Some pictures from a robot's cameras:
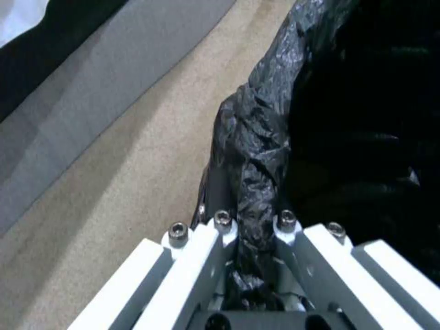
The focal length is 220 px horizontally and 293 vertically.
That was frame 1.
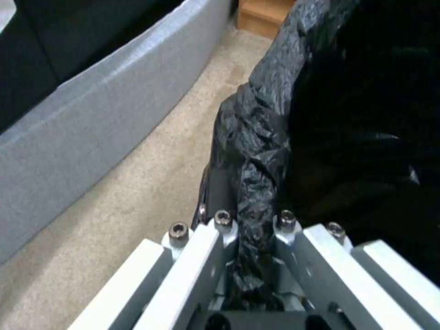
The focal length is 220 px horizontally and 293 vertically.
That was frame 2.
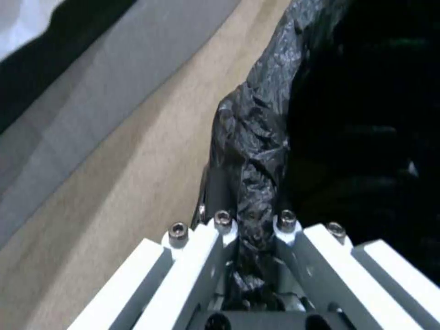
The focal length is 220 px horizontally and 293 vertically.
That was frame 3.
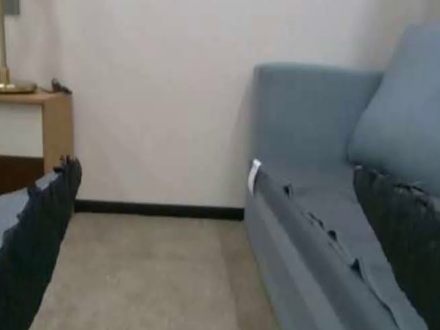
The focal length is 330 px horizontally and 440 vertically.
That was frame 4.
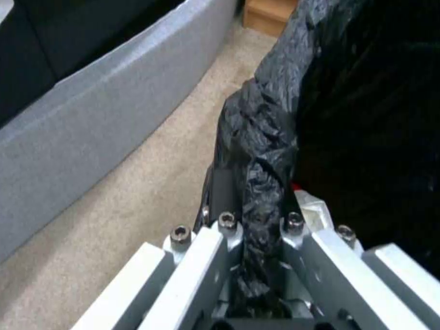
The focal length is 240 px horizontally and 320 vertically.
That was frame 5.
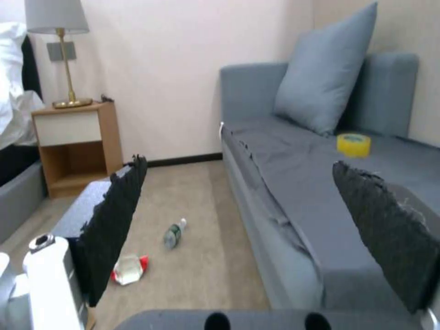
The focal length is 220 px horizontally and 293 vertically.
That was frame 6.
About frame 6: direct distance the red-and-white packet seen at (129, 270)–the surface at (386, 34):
146 cm
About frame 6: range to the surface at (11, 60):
142 cm
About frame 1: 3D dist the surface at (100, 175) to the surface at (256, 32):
57 cm
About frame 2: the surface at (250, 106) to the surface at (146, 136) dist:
53 cm
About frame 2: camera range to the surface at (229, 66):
78 cm
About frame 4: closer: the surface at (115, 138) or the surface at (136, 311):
The surface at (136, 311)
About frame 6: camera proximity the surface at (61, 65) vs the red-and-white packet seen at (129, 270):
The red-and-white packet seen at (129, 270)
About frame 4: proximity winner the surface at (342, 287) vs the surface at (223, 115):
The surface at (342, 287)
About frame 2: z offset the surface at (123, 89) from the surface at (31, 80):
12 cm
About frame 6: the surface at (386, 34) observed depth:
112 cm
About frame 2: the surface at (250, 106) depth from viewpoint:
12 cm
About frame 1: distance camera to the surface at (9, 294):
39 cm
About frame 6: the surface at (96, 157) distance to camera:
170 cm
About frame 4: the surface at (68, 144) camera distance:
140 cm
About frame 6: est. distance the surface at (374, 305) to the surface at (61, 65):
204 cm
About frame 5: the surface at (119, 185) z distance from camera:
54 cm
